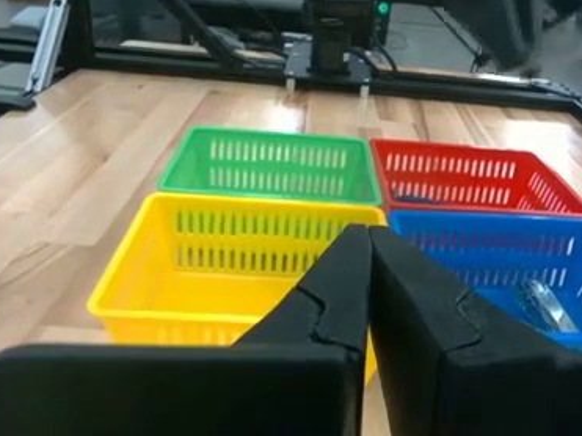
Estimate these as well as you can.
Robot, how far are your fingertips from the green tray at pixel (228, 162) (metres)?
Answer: approx. 0.34 m
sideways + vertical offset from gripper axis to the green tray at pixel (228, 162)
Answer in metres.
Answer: left: 0.10 m, then down: 0.10 m
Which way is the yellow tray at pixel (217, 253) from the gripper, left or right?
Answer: left
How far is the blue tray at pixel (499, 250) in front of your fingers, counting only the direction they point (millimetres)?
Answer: approx. 209 mm
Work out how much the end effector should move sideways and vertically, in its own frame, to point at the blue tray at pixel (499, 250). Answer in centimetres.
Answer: right: 11 cm, then down: 13 cm
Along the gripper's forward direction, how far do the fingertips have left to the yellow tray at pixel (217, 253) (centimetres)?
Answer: approx. 20 cm
